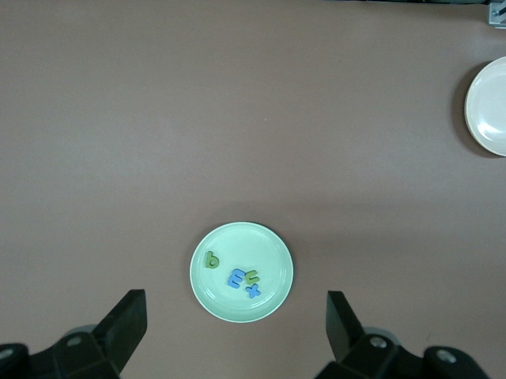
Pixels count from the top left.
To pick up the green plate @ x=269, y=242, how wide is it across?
201 mm

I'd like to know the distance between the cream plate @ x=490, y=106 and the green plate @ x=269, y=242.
526 mm

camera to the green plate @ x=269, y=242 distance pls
613 mm

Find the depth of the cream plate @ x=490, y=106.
617 mm

